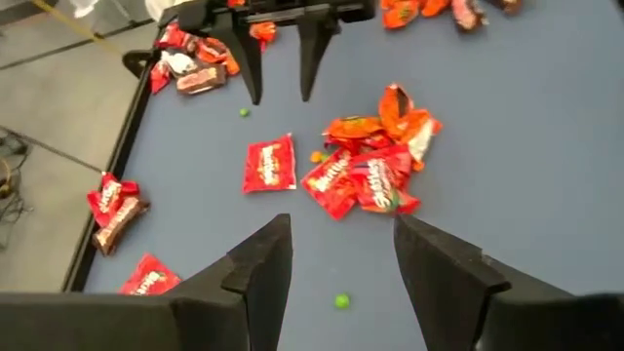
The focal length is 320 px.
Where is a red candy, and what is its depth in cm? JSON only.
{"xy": [269, 162], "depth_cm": 43.0}
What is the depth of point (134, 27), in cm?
271.8
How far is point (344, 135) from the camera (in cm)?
39.0
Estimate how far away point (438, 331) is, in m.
0.076
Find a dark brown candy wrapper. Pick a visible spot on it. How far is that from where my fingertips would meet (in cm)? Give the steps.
Where the fingertips would meet: pixel (343, 233), depth ≈ 11.0 cm
Dark brown candy wrapper: pixel (107, 238), depth ≈ 44.2 cm
Forward = object depth − fingertip depth = 44.2 − 11.0 = 33.2 cm
Right of the fingertips ≈ -30.2 cm
Down from the fingertips ≈ 6.5 cm
Distance = √(forward² + right² + down²) = √(33.2² + (-30.2)² + 6.5²) = 45.3 cm
